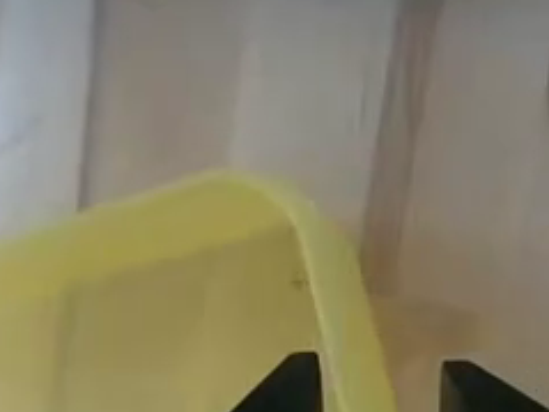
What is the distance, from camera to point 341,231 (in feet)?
0.692

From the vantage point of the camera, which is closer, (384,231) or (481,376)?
(481,376)

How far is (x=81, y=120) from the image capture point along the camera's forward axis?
0.792 ft

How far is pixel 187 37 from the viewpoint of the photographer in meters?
0.230

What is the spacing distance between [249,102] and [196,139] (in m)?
0.020

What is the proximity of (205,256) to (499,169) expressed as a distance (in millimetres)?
89

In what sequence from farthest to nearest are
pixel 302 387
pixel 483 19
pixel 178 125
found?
pixel 178 125 > pixel 483 19 > pixel 302 387

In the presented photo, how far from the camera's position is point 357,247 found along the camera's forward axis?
20.9cm

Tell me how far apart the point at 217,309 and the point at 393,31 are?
0.095 metres

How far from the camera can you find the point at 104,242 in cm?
23.5

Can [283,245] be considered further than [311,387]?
Yes

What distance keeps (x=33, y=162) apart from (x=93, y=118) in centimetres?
2.6

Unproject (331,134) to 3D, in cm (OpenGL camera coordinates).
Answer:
(1.7, 2.0, -21.3)

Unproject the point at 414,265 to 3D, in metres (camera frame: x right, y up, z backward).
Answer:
(0.039, -0.017, -0.203)

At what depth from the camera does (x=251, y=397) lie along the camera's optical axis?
9.0cm

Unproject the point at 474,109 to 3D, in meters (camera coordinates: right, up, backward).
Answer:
(0.054, 0.026, -0.200)

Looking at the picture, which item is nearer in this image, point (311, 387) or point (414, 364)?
point (311, 387)

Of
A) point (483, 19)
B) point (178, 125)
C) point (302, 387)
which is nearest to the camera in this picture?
point (302, 387)

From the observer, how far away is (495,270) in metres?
0.196

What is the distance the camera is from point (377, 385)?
0.204m

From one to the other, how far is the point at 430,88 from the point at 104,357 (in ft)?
0.420

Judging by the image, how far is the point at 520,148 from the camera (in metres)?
0.195

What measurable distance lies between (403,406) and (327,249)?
0.049 m
